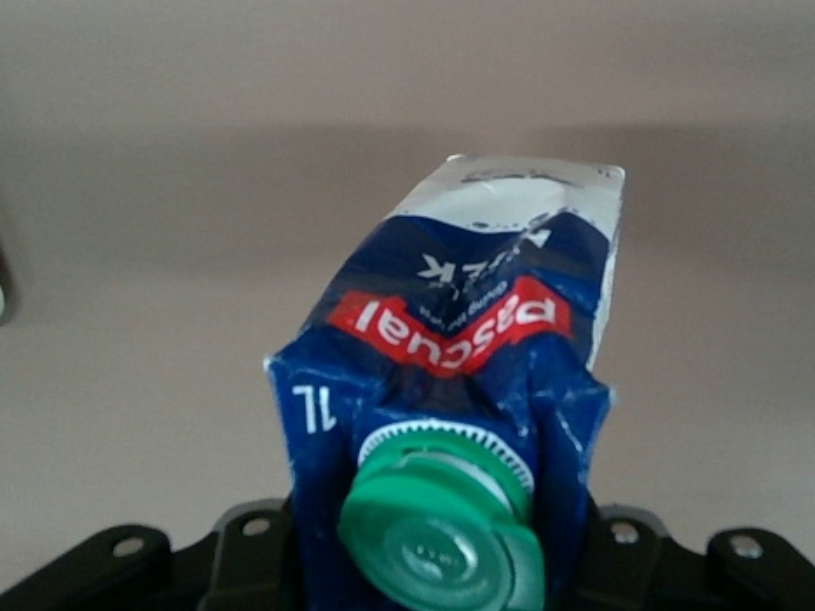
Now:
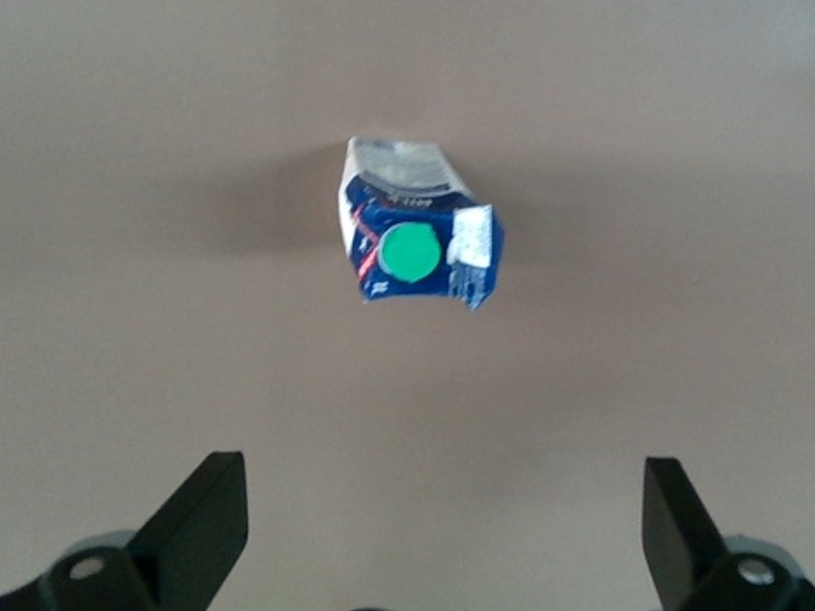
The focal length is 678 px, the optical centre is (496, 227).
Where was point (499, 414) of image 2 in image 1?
[694, 415]
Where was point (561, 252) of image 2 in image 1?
[783, 214]
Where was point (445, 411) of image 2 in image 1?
[624, 408]
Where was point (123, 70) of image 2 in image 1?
[200, 13]
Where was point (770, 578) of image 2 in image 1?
on the gripper
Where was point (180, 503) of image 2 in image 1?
on the gripper
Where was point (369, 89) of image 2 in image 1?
[504, 7]
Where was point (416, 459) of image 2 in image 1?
hidden
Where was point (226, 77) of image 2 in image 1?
[319, 9]
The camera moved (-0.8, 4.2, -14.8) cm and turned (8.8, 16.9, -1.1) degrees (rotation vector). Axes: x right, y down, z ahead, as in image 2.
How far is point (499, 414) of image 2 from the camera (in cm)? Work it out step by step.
In image 1: (694, 415)
Lens distortion: small
Corrected for the turn = (694, 415) rotated by (-8.8, -16.9, 1.1) degrees = (489, 525)
Disparity in y = 525 - 414 = 111 px
Pixels from centre = 525 - 227 = 298 px
Depth = (focal length * move down - pixels from centre * move ahead) / disparity = (678 * 4.2 - 298 * (-14.8)) / 111 = (2847.6 - (-4410.4)) / 111 = 7258 / 111 = 65.4 cm
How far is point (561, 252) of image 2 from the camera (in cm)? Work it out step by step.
In image 1: (783, 214)
Lens distortion: small
Corrected for the turn = (783, 214) rotated by (-8.8, -16.9, 1.1) degrees = (568, 320)
Disparity in y = 320 - 252 = 68 px
Pixels from centre = 320 - 227 = 93 px
Depth = (focal length * move down - pixels from centre * move ahead) / disparity = (678 * 4.2 - 93 * (-14.8)) / 68 = (2847.6 - (-1376.4)) / 68 = 4224 / 68 = 62.1 cm
